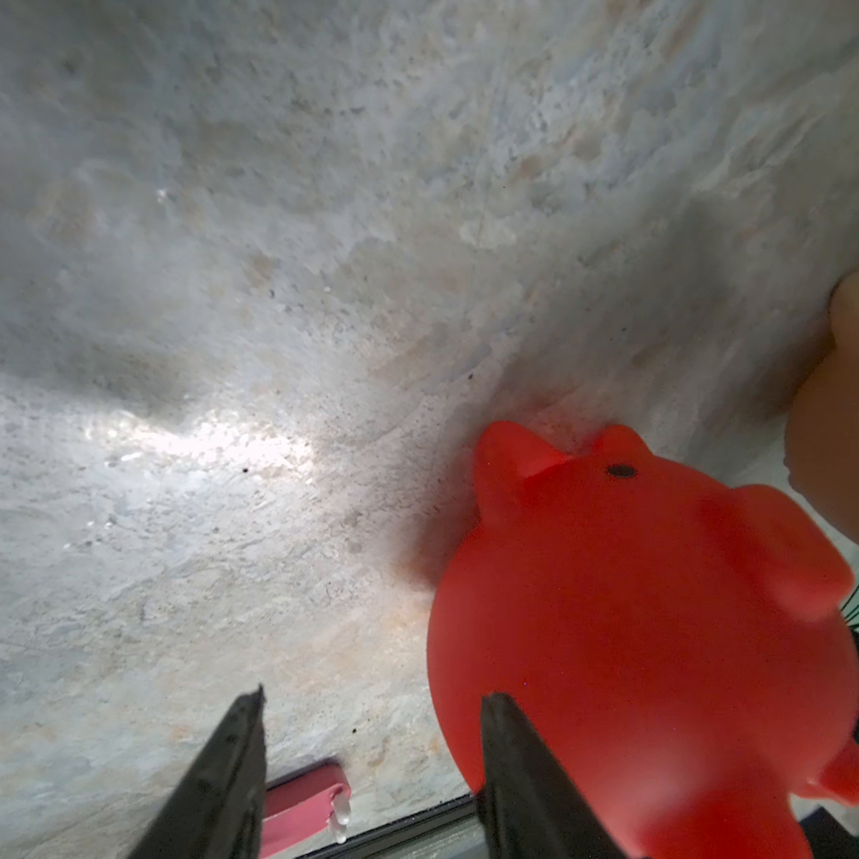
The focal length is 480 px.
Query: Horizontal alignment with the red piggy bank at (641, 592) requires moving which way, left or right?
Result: Right, judging by the image.
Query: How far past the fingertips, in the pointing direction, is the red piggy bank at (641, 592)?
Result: Something like 2.1 centimetres.
